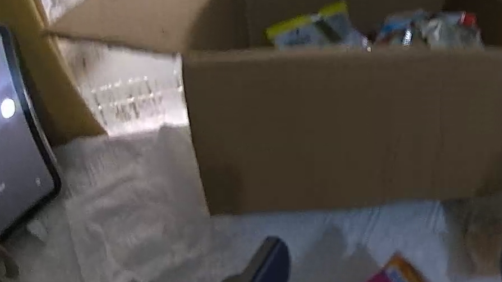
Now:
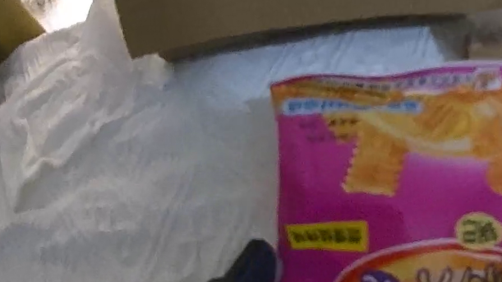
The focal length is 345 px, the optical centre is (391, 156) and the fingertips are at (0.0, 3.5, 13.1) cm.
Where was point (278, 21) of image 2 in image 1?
[327, 201]
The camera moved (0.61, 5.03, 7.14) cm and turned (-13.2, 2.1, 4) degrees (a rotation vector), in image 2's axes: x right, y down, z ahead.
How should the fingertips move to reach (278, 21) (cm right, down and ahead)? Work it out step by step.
In image 1: (327, 201)
Lens distortion: too large to triangulate
Estimated depth ≈ 15.4 cm
Right of the camera ≈ -5.6 cm
Down from the camera ≈ -6.7 cm
From the fingertips = (right, down, depth) - fingertips = (-5.6, -6.7, 15.4) - (0.0, 3.5, 13.1) = (-5.6, -10.2, 2.3) cm
Is that point where the fingertips would close? no
